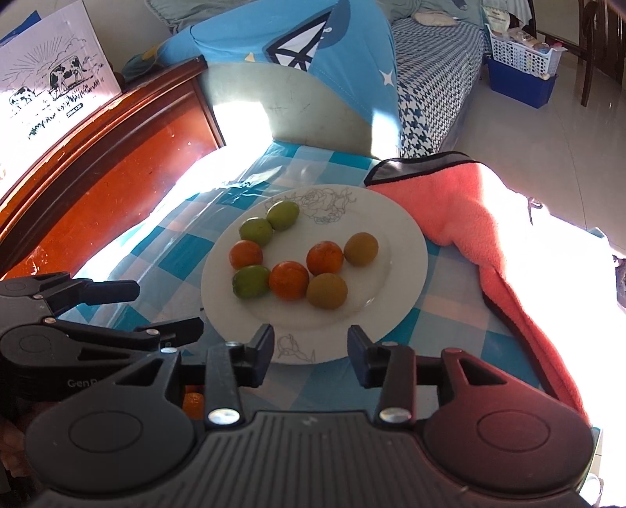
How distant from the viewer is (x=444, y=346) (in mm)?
193

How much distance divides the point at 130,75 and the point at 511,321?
31.29 inches

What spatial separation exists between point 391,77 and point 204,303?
0.327m

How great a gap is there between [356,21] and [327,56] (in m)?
0.058

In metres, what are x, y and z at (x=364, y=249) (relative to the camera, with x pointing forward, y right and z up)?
(0.236, 0.046, 0.011)

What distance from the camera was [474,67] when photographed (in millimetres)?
862

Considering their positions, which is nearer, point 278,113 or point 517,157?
point 278,113

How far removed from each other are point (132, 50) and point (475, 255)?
846mm

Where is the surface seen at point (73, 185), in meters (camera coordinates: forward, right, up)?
(0.284, -0.314, 0.104)

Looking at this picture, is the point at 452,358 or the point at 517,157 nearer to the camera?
the point at 452,358

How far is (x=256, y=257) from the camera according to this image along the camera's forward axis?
25.9 cm

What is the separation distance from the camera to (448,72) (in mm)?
578

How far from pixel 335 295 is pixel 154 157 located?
0.364 meters

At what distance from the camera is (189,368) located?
0.083m

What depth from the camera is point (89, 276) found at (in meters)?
0.326

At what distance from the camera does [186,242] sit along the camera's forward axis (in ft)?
1.086

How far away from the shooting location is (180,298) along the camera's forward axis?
0.902ft

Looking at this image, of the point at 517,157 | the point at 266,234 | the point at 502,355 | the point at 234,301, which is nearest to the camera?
the point at 502,355

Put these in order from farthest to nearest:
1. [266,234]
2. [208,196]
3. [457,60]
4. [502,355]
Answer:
[457,60] > [208,196] > [266,234] > [502,355]

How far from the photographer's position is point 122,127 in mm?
317

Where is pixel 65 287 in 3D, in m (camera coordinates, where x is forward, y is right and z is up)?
(0.160, -0.180, -0.018)

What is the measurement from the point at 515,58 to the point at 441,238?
156.3cm
